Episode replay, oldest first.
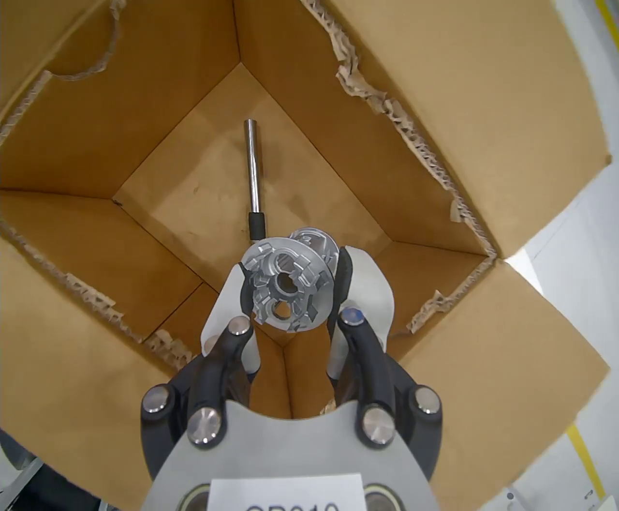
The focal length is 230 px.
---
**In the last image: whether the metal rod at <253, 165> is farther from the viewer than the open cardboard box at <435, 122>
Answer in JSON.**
{"answer": true}

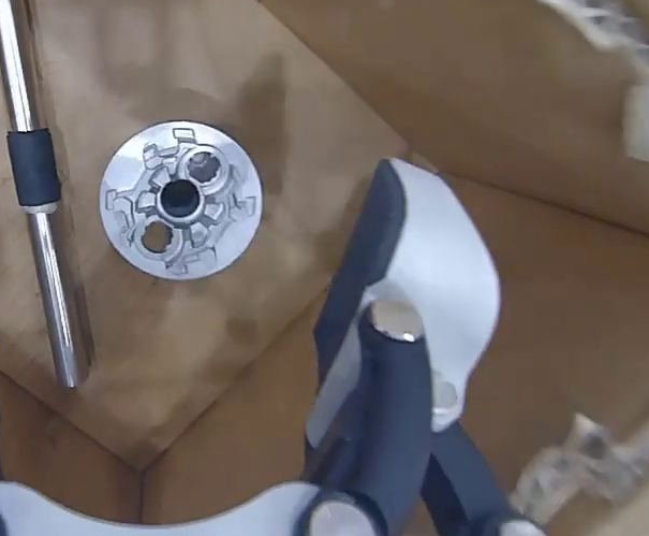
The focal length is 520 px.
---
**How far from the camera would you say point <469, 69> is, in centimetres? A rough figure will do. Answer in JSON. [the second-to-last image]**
{"answer_cm": 14}

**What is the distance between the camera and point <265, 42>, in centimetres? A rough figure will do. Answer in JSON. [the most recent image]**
{"answer_cm": 22}

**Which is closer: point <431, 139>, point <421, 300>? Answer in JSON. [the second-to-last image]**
{"answer": "point <431, 139>"}

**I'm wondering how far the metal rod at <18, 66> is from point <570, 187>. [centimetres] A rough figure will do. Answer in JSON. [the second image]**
{"answer_cm": 20}

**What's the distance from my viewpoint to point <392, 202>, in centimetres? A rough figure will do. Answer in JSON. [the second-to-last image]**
{"answer_cm": 24}

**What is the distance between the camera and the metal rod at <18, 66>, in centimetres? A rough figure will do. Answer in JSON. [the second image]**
{"answer_cm": 18}

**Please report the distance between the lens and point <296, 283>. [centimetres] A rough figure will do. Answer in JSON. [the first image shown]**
{"answer_cm": 12}

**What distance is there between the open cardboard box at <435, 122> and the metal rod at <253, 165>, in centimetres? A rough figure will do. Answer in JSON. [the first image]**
{"answer_cm": 19}

